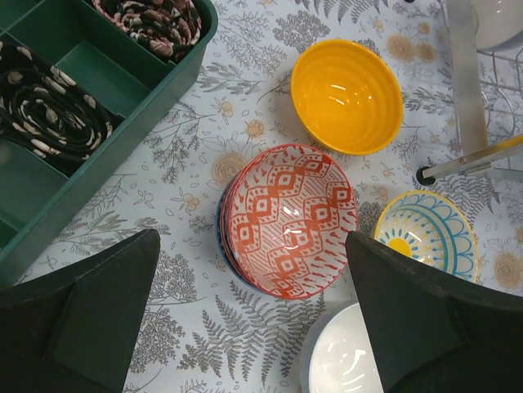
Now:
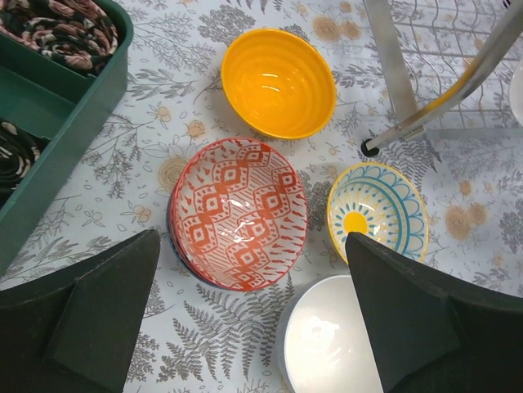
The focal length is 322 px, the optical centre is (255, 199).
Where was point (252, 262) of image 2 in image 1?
[292, 270]
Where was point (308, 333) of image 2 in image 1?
[331, 352]
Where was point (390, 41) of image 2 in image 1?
[468, 69]
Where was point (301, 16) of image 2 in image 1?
[377, 32]
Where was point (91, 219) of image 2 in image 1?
[142, 198]
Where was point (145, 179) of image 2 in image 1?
[199, 169]
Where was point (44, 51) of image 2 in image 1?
[132, 34]
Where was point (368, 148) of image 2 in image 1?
[424, 176]
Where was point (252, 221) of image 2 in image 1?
[298, 229]
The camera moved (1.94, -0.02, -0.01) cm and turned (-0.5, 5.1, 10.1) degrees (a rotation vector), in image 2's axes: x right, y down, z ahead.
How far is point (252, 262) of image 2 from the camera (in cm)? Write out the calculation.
Match in image 1: (292, 270)
Lens distortion: small
With the camera's turn undone = (292, 270) rotated by (0.5, -5.1, -10.1) degrees = (275, 262)
Parallax in x = 275 - 252 = 23 px
Pixels from centre = 275 - 255 = 20 px
Depth = (focal length × move right - pixels from centre × move ahead) / parallax = (322 × 1.94 - 20 × (-0.01)) / 23 = (624.68 - (-0.2)) / 23 = 624.88 / 23 = 27.2 cm
